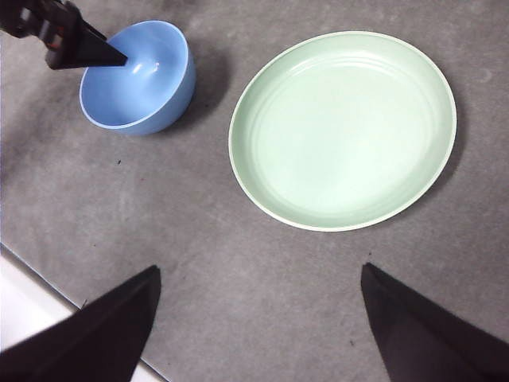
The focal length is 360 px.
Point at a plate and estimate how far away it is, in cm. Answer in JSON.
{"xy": [342, 128], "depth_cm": 34.2}
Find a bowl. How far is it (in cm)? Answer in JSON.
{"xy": [139, 76], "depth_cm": 43.5}
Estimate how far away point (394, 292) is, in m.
0.098
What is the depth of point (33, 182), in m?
0.455
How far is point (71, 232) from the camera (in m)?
0.408
